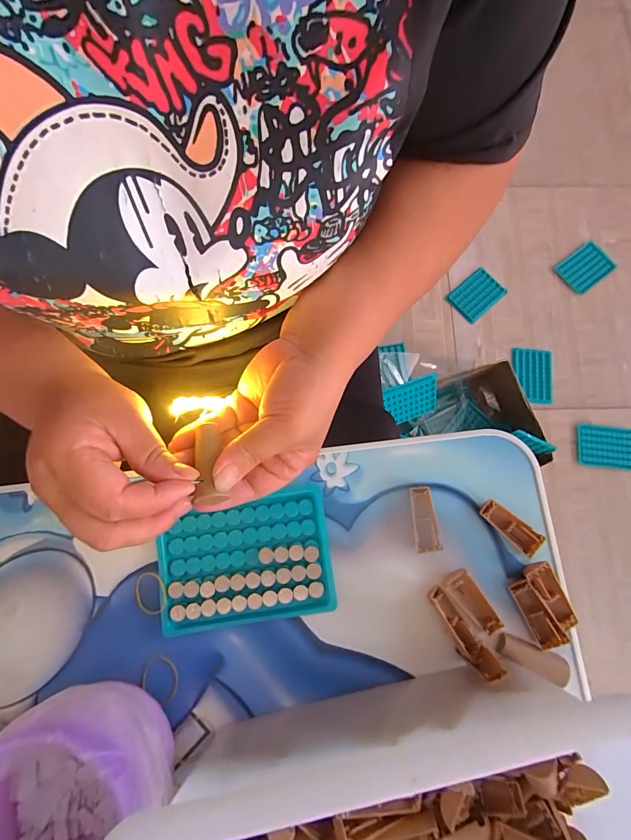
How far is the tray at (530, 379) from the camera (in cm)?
89.6
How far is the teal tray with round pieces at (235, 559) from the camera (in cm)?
28.5
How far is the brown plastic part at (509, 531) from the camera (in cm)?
29.2
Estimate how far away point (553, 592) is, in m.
0.28
